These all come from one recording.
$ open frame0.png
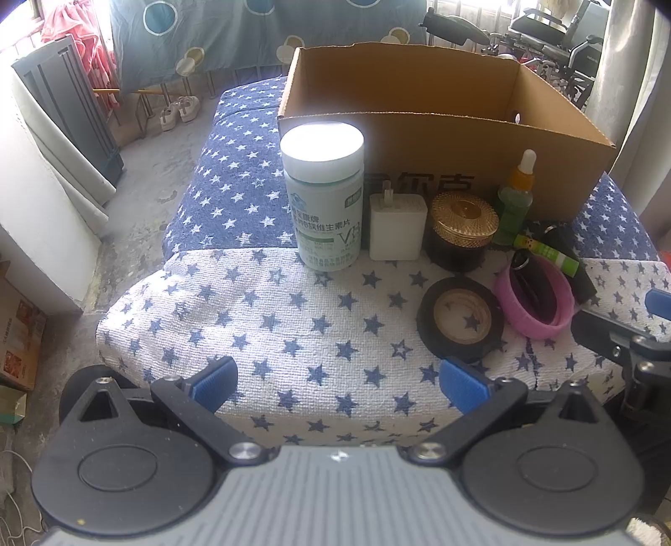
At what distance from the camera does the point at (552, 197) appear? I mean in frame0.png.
262 mm.
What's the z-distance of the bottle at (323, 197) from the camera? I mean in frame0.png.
199 mm.
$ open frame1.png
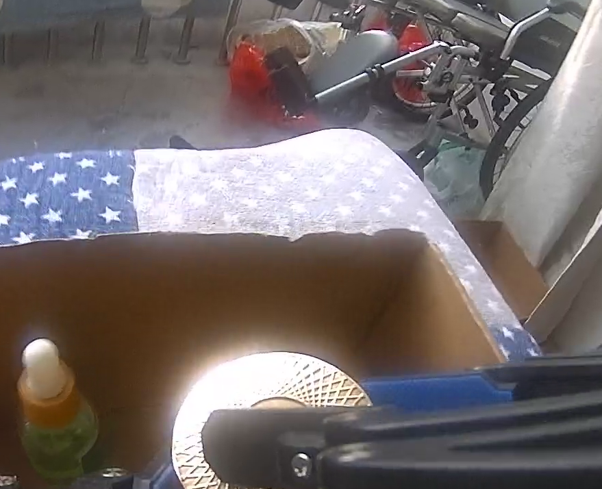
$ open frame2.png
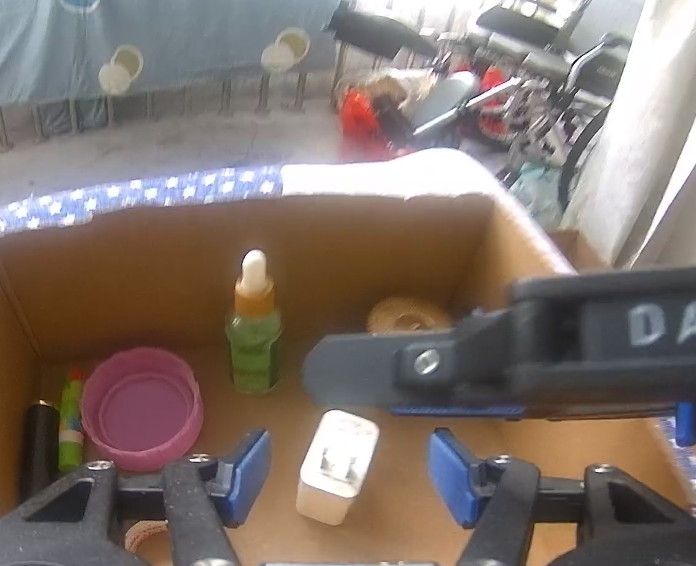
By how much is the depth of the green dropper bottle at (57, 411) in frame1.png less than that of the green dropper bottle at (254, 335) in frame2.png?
98 mm.
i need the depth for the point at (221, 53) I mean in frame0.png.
1304 mm.
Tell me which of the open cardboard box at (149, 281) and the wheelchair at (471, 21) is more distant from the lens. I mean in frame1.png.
The wheelchair.
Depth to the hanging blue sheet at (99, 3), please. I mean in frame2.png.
1133 mm.
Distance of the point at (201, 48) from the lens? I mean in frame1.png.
1671 mm.
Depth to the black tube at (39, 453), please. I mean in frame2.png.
190 mm.
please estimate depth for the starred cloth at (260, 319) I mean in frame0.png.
245 mm.
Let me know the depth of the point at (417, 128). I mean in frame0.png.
206 mm.
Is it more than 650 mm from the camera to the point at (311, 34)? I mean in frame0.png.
Yep.
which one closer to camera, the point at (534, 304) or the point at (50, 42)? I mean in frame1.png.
The point at (534, 304).
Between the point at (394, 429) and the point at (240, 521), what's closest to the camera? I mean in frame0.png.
The point at (240, 521).
